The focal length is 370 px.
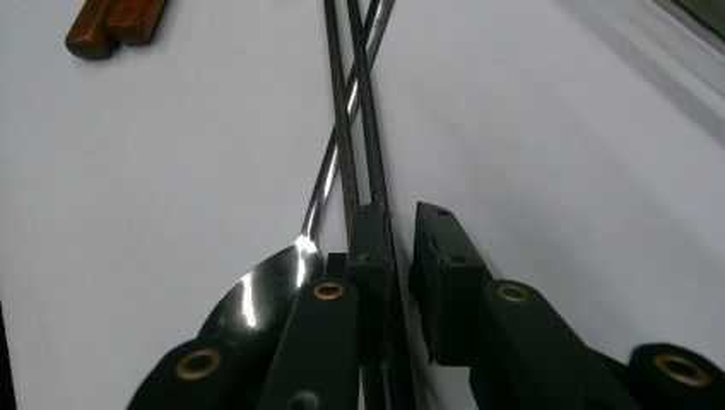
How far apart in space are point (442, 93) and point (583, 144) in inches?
2.01

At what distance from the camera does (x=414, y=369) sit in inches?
3.38

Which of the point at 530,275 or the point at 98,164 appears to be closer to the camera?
the point at 530,275

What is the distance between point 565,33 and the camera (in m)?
0.143

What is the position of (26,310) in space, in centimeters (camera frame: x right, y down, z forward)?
(-10.5, 3.3, 11.6)

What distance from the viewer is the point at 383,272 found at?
7.0 centimetres

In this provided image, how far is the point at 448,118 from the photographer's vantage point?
13.2cm

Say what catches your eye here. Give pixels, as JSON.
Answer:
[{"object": "shiny black metal spoon", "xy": [264, 299]}]

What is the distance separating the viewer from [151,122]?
14.4cm

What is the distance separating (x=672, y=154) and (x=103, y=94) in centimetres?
21.1

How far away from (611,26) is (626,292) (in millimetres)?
104

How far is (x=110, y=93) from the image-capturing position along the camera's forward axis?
0.499 ft

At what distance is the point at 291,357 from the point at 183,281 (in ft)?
0.261

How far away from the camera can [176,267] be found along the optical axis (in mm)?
118

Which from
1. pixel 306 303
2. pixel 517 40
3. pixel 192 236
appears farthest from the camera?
pixel 517 40

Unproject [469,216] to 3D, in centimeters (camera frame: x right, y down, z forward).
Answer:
(3.3, 0.3, 11.6)

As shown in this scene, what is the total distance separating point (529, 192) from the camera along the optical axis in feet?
0.386

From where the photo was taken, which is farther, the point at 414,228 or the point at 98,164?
the point at 98,164
